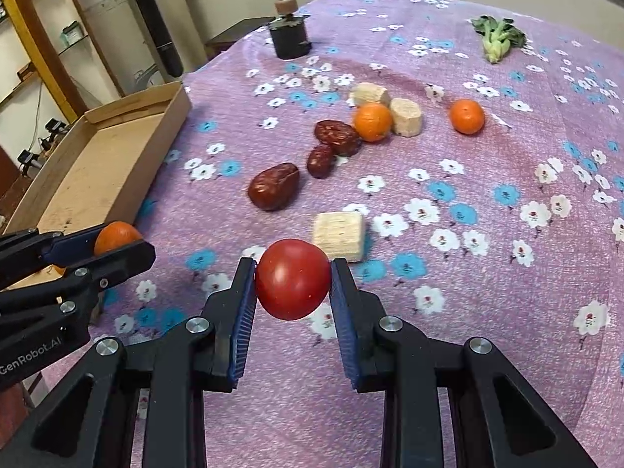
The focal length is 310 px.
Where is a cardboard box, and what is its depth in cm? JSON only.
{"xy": [97, 179], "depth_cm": 32.2}
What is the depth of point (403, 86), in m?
0.313
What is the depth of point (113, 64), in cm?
176.3
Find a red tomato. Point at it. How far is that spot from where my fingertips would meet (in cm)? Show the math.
Where the fingertips would meet: pixel (293, 272), depth ~ 12.9 cm
Red tomato: pixel (292, 275), depth ~ 10.7 cm
Ahead = object depth - fingertip depth = 10.7 - 12.9 = -2.2 cm
Right of the fingertips ~ -0.1 cm
Down from the fingertips ~ -0.5 cm
Straight-line distance = sqrt(ahead**2 + right**2 + down**2) = sqrt((-2.2)**2 + (-0.1)**2 + (-0.5)**2) = 2.3 cm
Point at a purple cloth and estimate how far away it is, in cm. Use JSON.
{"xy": [512, 235], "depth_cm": 17.8}
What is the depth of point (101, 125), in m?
0.414
